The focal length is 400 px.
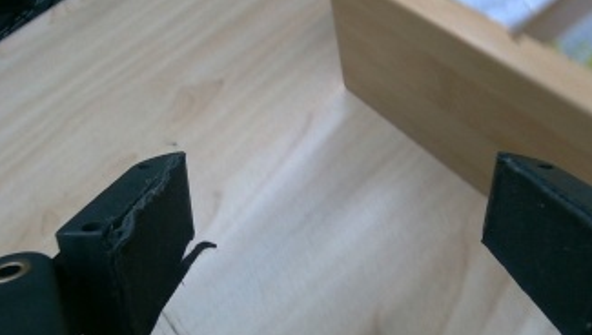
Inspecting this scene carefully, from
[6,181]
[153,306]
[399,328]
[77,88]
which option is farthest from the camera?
[77,88]

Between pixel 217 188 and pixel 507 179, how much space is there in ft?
0.507

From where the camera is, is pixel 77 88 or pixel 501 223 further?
pixel 77 88

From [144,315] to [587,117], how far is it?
118 mm

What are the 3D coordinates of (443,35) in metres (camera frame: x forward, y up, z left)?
(0.130, 0.044, -0.049)

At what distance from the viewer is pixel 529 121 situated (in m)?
0.122

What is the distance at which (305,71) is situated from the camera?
0.767 ft

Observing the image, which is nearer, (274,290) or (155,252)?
(155,252)

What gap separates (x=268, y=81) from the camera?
236 millimetres

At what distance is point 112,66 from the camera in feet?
0.901

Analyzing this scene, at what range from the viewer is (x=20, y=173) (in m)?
0.240

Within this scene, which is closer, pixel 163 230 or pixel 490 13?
pixel 163 230

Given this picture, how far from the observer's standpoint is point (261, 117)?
0.223m

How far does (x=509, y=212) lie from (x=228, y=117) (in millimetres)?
179

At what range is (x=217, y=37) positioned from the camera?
0.875ft

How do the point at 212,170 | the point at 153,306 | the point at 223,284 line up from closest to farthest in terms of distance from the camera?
the point at 153,306 < the point at 223,284 < the point at 212,170

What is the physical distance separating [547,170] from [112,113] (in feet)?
0.798

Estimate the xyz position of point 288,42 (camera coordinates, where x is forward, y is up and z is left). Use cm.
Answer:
(25.0, 7.7, 0.4)

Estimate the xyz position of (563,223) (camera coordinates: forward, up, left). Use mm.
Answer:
(59, -9, -41)

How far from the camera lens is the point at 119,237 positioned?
0.066m

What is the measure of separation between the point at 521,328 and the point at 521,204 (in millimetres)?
102

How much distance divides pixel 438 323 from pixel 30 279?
138 millimetres

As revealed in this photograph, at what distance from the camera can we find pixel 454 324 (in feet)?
0.487
